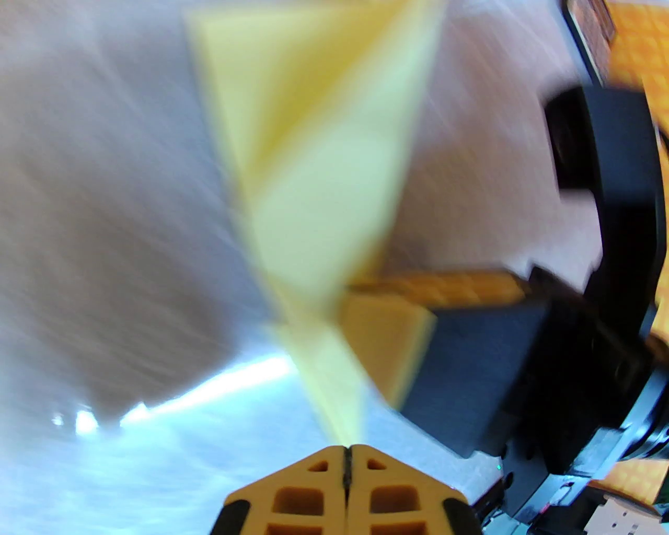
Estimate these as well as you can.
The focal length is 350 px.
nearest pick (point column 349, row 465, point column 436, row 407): point column 349, row 465
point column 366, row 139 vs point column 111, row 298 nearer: point column 111, row 298
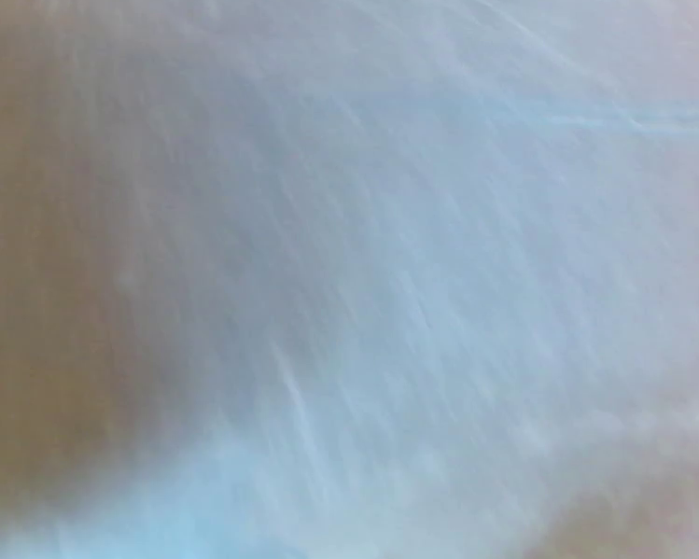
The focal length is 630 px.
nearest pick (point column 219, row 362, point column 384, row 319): point column 219, row 362
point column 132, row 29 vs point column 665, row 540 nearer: point column 132, row 29
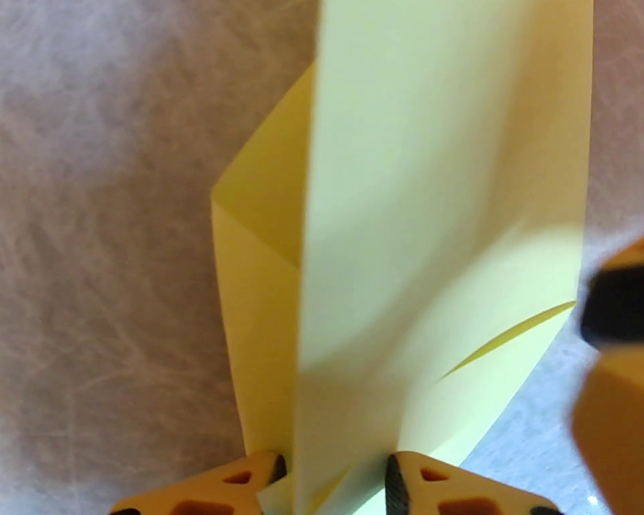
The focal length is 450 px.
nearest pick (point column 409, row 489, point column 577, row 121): point column 409, row 489
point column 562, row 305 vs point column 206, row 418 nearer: point column 206, row 418
